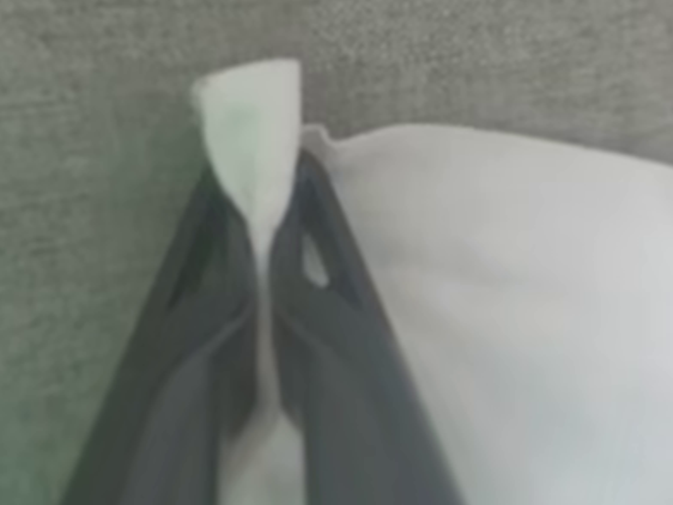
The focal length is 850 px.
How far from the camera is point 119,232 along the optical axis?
87mm

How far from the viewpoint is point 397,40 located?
0.09 metres

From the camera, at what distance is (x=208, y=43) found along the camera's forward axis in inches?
3.30

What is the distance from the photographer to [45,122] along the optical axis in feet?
0.27

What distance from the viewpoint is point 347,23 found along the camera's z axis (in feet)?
0.29

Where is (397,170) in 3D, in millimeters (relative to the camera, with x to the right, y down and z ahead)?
(7, -9, 94)

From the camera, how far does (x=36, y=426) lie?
9.0 cm

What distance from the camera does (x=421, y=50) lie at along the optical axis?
91mm

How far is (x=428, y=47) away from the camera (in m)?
0.09

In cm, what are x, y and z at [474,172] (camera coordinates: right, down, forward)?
(1.5, -0.9, 9.5)

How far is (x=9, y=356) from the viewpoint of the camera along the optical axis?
0.09 meters
